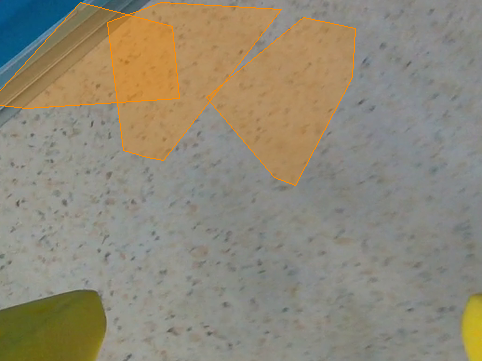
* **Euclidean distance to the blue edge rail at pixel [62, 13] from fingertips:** 23.1 cm
